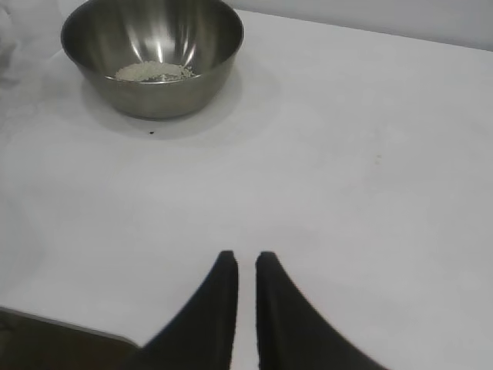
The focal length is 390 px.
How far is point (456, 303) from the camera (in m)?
0.35
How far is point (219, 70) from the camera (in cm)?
44.0
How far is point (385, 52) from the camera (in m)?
0.62
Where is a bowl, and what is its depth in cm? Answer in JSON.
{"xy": [155, 95], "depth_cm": 42.7}
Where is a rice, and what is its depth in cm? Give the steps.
Location: (155, 71)
Edges: (117, 72), (191, 70)
Apparent size = sqrt((191 - 117)**2 + (72 - 70)**2) = 74 px
True size ~ 9.9 cm
Distance = focal length * true size / apparent size = 390 * 9.9 / 74 = 52.2 cm
